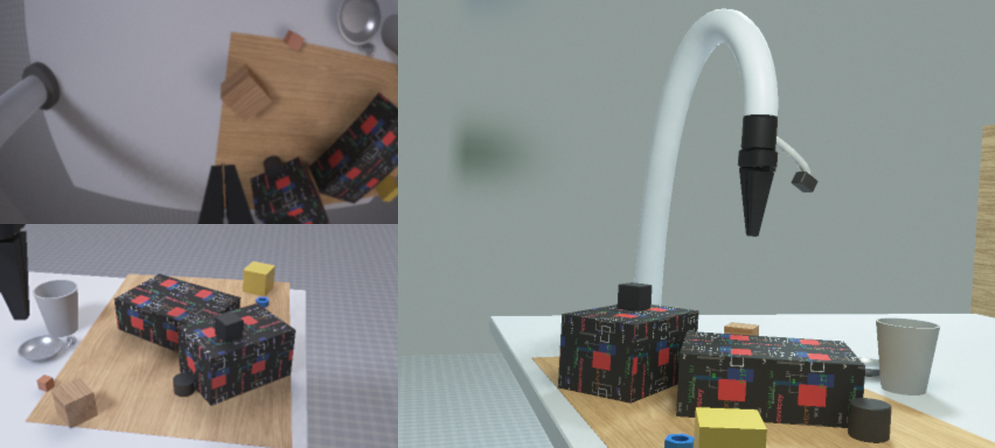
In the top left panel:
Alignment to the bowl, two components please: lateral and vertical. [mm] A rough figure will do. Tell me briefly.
You'd go 201mm to the right and 80mm up.
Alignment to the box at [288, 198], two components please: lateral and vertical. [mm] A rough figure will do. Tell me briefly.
Translate 112mm to the right and 200mm down.
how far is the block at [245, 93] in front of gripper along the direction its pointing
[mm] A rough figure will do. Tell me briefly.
Around 139mm forward.
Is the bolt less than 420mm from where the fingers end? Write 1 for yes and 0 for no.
1
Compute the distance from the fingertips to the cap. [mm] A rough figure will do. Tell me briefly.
About 256mm.
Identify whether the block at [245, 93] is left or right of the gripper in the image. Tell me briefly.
From what I can see, right.
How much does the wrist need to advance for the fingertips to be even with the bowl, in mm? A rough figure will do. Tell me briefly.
179mm ahead.
